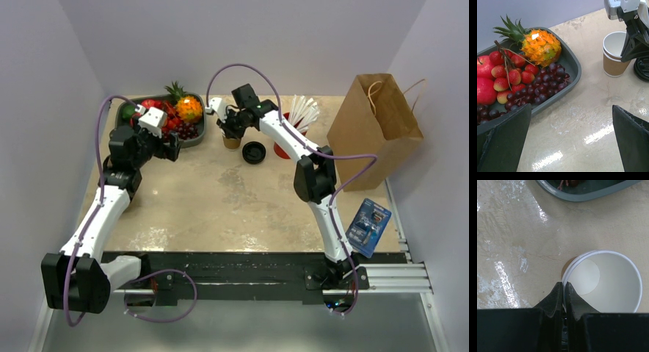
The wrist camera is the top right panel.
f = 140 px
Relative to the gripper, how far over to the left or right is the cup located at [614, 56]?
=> 94 millimetres to the right
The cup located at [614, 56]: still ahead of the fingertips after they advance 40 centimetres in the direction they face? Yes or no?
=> No
